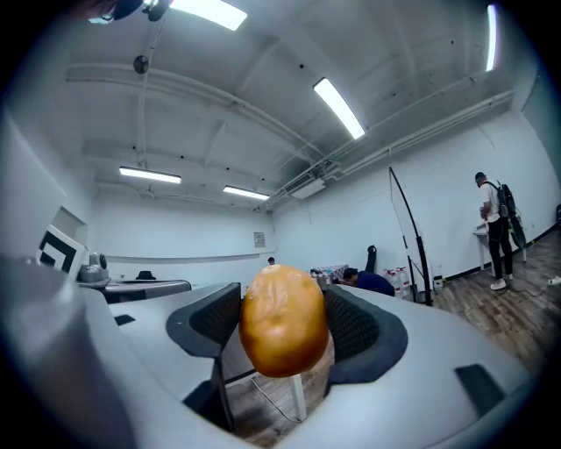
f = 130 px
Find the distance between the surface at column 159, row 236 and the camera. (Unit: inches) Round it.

112

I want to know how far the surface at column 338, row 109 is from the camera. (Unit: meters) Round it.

1.40

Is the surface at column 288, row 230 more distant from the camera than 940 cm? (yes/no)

No

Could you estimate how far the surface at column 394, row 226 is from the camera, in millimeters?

2438

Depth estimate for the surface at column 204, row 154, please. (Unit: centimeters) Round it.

259

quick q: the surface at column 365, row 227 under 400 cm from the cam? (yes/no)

Yes

